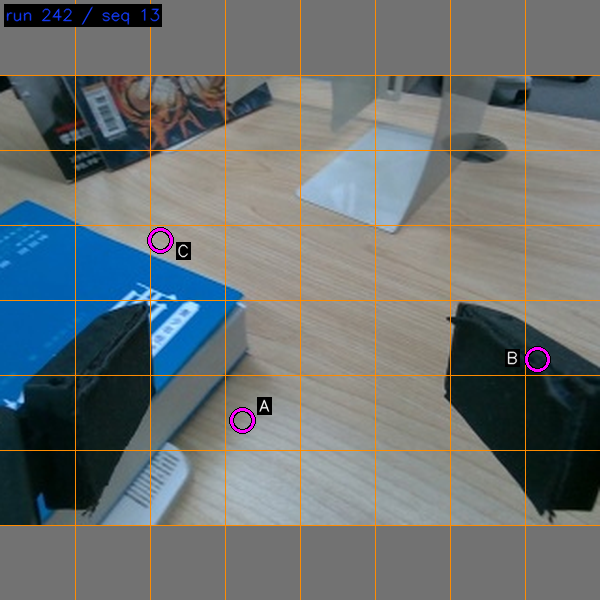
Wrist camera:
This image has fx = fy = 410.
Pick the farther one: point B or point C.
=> point C
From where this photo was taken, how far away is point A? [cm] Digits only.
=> 18.9
